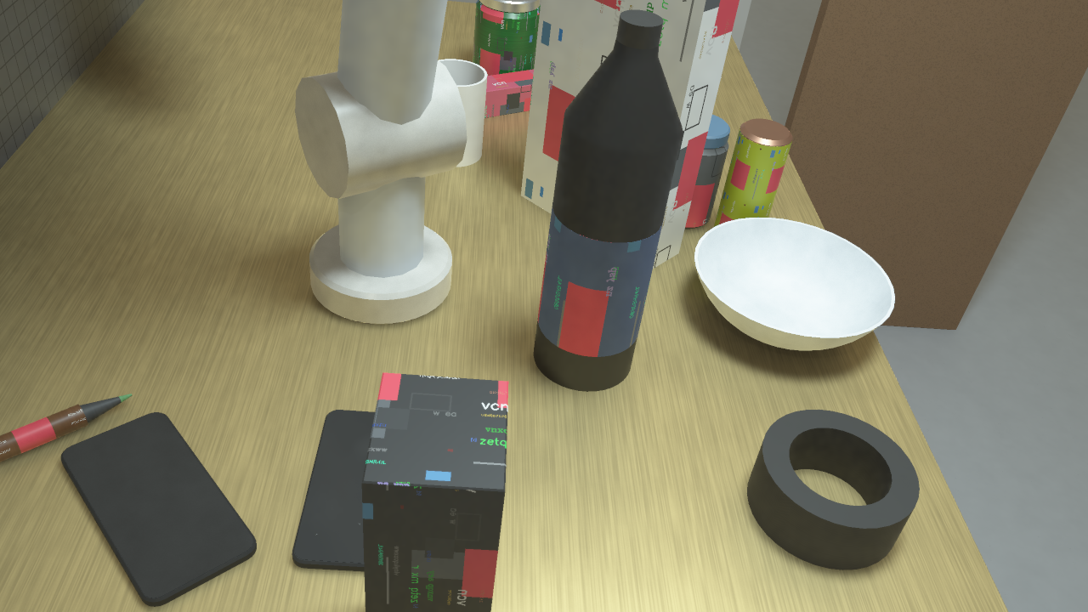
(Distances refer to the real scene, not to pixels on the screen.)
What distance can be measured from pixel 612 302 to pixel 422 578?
0.315 m

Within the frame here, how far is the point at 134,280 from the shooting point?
0.835m

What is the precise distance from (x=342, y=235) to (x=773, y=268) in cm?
43.1

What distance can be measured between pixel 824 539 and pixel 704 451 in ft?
0.412

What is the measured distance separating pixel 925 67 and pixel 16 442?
1844 millimetres

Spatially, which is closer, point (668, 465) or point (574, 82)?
point (668, 465)

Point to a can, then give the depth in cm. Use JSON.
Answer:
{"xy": [754, 170], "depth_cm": 91.2}

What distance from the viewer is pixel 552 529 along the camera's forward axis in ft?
2.183

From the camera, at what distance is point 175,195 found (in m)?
0.949

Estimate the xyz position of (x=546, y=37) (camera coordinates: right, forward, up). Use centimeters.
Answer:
(0.2, 89.6, 26.2)

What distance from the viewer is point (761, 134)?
2.954 ft

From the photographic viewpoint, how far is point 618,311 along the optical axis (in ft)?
2.402

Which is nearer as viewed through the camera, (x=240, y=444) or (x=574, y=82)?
(x=240, y=444)

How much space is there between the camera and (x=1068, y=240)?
282.8cm

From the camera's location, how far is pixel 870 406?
0.806 metres

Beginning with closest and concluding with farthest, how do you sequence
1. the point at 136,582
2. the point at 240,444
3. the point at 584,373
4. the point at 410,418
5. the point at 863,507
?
the point at 410,418
the point at 136,582
the point at 863,507
the point at 240,444
the point at 584,373

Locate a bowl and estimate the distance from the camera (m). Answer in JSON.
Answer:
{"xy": [792, 283], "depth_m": 0.929}

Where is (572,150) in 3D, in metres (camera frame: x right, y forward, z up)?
(0.021, 0.661, 0.112)

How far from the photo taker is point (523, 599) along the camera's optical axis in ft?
2.026
